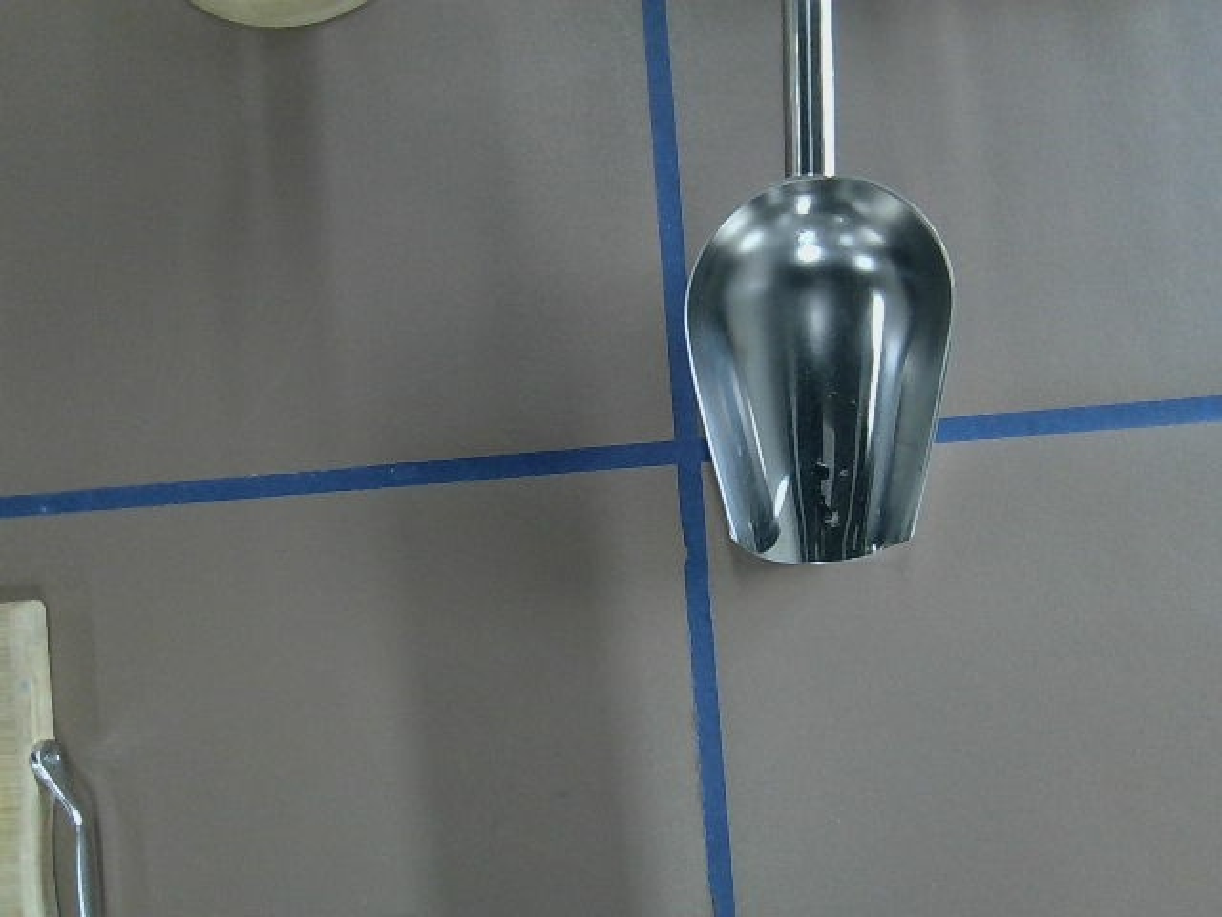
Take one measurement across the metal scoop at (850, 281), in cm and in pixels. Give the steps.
True size ~ 9.3 cm
Opposite edges: (690, 281), (951, 281)
Apparent size = 951 - 690 = 261 px
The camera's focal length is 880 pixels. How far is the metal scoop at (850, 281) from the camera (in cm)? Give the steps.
Depth = focal length * true size / apparent size = 880 * 9.3 / 261 = 31.4 cm
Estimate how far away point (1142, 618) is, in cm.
34.5
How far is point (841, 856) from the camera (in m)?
0.354
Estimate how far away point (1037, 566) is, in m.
0.349
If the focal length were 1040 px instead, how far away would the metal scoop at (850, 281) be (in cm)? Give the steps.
Depth = focal length * true size / apparent size = 1040 * 9.3 / 261 = 37.1 cm
